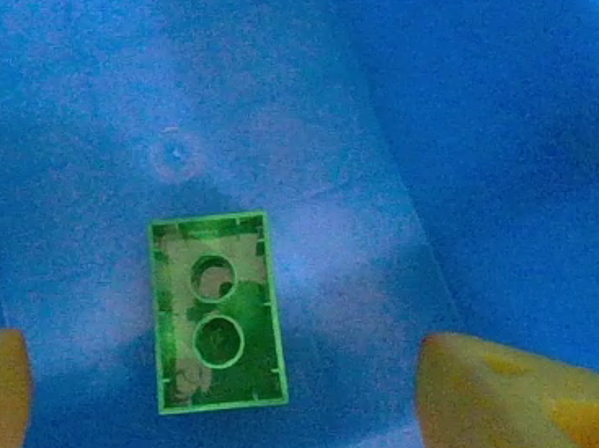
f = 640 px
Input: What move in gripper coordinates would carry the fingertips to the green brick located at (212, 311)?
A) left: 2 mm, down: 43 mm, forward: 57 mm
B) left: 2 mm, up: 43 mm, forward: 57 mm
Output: A)
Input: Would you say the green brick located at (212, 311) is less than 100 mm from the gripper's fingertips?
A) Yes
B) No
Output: A)
